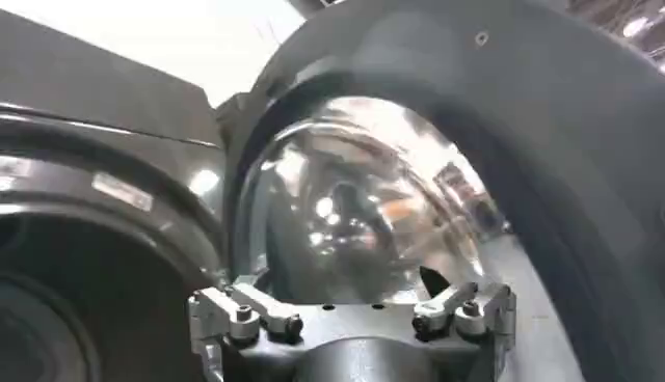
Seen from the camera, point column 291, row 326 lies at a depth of 131 mm.
